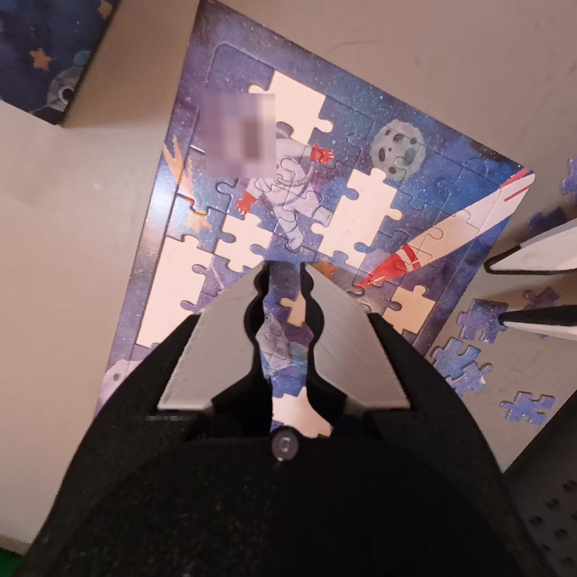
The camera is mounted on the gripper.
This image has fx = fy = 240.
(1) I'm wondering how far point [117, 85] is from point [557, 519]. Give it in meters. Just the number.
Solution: 0.444
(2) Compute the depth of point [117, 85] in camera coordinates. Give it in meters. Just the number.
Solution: 0.132
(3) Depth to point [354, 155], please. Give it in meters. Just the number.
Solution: 0.145
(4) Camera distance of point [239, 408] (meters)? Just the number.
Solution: 0.070
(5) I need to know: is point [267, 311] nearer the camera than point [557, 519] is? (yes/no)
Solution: Yes
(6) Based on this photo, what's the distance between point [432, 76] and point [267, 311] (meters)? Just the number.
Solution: 0.168
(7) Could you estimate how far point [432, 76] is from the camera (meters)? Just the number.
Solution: 0.136
